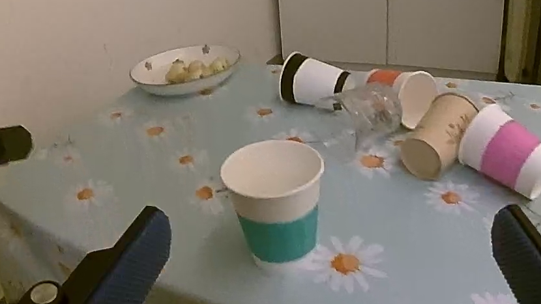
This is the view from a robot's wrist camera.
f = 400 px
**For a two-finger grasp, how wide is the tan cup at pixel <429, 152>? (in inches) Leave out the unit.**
2.0

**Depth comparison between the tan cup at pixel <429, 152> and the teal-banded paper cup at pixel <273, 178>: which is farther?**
tan cup

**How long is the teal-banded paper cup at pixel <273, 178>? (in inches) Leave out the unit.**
3.9

